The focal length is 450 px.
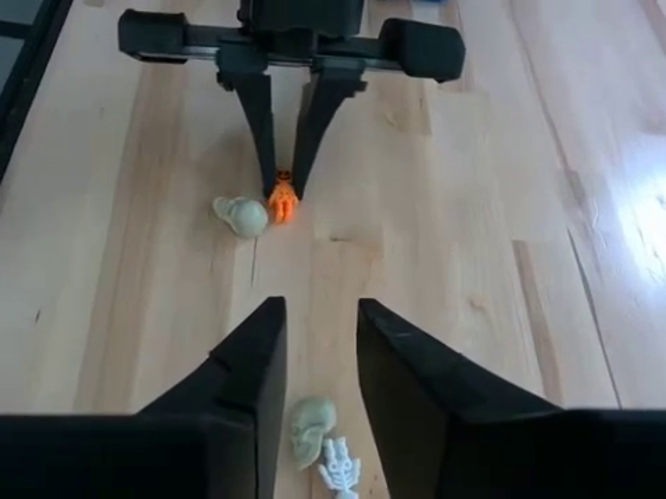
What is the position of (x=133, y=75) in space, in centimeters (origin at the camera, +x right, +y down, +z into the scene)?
(-13.9, -12.1, 30.2)

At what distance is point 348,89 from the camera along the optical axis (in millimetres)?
257

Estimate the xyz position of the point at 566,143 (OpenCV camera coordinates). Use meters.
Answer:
(0.176, -0.081, 0.362)

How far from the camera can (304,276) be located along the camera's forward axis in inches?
10.34

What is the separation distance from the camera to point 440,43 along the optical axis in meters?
0.253

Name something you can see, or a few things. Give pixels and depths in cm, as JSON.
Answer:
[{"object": "pale skull", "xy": [312, 422], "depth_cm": 21.4}]

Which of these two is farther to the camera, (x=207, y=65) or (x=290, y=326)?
(x=207, y=65)

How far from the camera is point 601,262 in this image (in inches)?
12.42

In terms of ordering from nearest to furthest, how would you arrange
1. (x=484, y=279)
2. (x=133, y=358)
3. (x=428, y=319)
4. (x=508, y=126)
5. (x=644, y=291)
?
1. (x=133, y=358)
2. (x=428, y=319)
3. (x=484, y=279)
4. (x=644, y=291)
5. (x=508, y=126)

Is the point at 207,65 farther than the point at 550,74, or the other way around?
the point at 550,74

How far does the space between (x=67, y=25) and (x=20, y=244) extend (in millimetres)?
180

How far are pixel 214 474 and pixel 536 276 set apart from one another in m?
0.296

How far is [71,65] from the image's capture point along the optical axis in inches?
11.57

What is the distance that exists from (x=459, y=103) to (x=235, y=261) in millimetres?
218

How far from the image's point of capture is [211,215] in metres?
0.267

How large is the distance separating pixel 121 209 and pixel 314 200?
0.117 meters

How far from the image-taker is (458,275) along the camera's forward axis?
0.940 feet

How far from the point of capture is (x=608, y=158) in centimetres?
36.4
